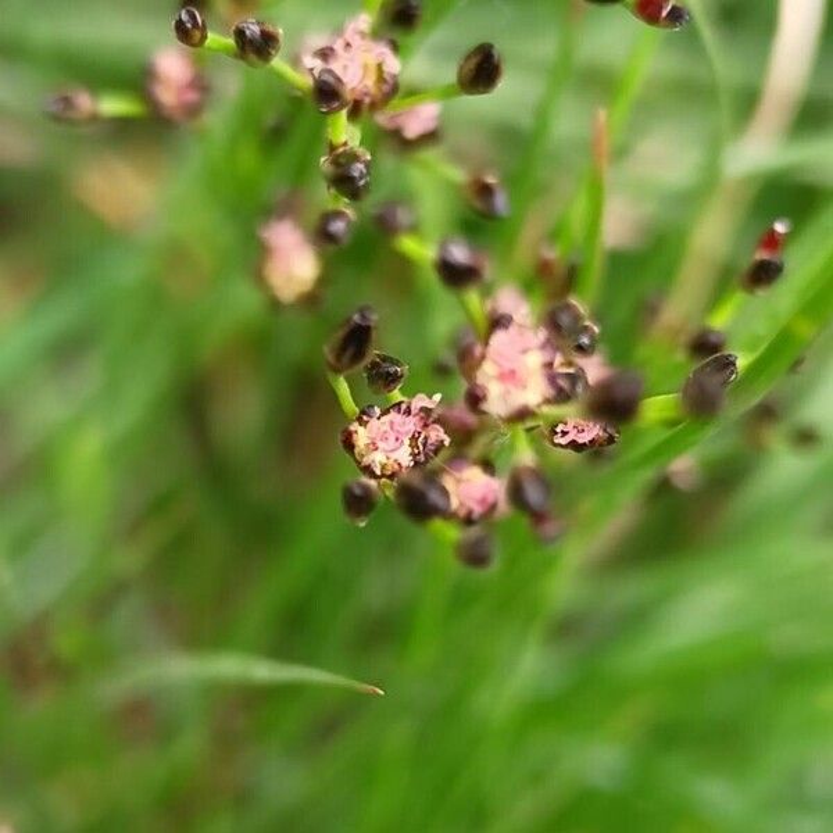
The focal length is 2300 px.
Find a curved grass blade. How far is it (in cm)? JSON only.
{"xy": [229, 672], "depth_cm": 11.4}
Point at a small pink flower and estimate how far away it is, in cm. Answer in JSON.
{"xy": [394, 438], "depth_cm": 9.5}
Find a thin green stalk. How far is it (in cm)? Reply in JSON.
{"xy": [425, 97], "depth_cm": 10.5}
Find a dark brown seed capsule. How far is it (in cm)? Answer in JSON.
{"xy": [351, 342], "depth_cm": 9.9}
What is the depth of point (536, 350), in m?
0.097
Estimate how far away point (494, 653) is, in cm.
14.1
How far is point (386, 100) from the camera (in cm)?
10.3
